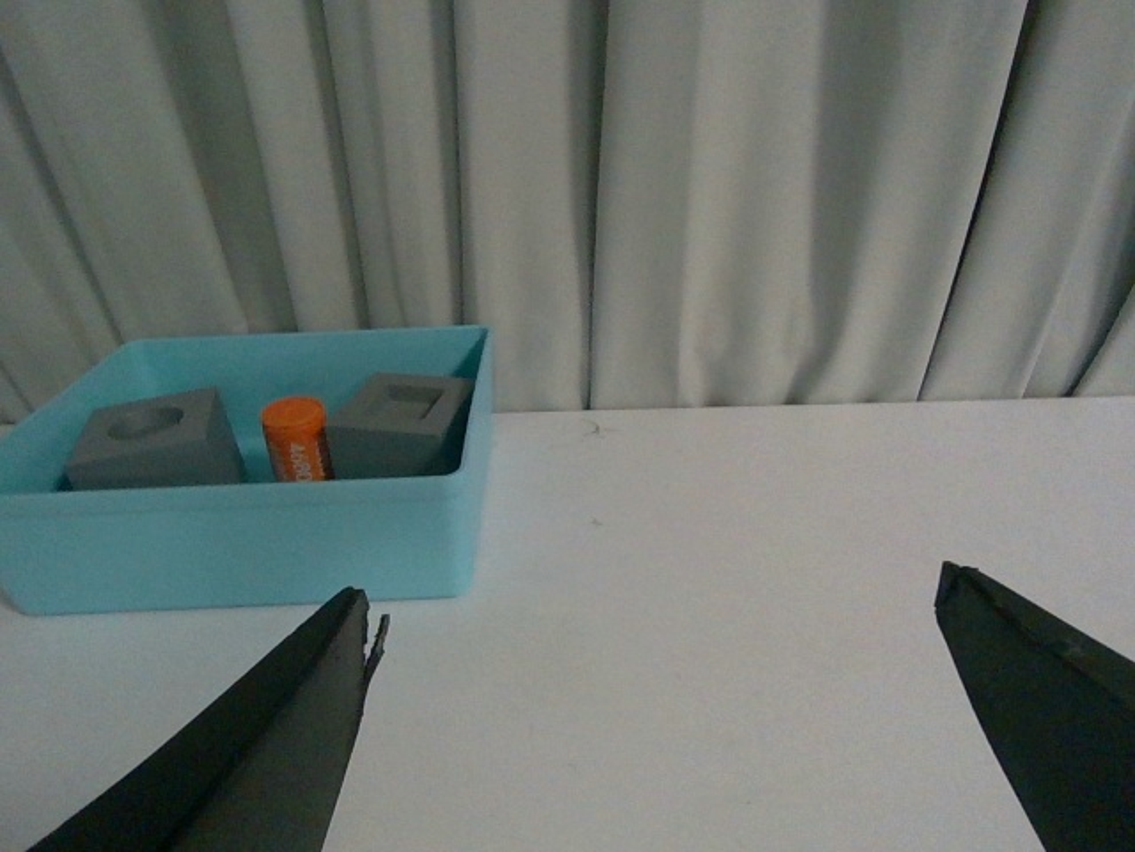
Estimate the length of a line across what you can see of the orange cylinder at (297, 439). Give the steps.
Actual span ~ 4.2 cm
Endpoints: (267, 443), (325, 436)
Span in the image = sqrt((325 - 267)**2 + (443 - 436)**2) = 58 px
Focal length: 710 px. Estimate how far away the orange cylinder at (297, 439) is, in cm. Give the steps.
Distance from the camera = focal length * actual span / span in the image = 710 * 4.2 / 58 = 51.4 cm
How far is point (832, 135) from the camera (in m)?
0.58
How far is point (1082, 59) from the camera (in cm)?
51.4
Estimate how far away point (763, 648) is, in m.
0.44
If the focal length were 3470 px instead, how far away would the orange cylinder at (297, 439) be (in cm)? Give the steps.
Distance from the camera = focal length * actual span / span in the image = 3470 * 4.2 / 58 = 251.3 cm
